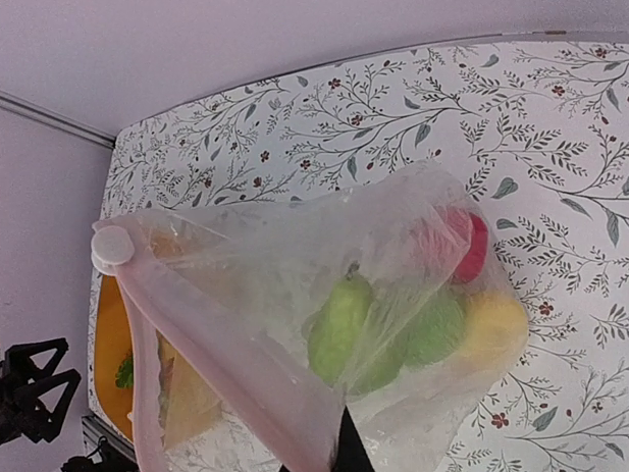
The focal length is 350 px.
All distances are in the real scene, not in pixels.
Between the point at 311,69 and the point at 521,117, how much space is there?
307 mm

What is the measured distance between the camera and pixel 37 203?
629 mm

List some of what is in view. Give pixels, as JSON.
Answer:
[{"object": "green pear", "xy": [339, 320]}, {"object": "zipper", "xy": [222, 342]}]

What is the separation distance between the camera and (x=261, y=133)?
1.666ft

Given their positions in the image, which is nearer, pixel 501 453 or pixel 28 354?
pixel 501 453

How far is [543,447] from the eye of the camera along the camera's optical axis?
0.262m

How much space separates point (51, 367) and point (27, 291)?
1.376 ft

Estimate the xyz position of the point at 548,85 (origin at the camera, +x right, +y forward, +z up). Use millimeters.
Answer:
(274, 316, 176)

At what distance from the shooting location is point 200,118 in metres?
0.591

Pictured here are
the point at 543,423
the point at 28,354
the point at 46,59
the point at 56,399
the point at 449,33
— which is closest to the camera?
the point at 543,423

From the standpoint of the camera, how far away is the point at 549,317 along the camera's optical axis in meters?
0.289

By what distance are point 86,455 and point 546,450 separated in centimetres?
101.2

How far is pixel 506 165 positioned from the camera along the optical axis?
1.095 ft

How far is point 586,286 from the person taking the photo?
0.274 metres

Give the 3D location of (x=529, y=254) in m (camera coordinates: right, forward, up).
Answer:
(0.220, 0.310, -0.019)

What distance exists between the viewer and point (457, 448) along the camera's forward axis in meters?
0.307

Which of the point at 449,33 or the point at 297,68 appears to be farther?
the point at 297,68

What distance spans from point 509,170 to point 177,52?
19.72 inches
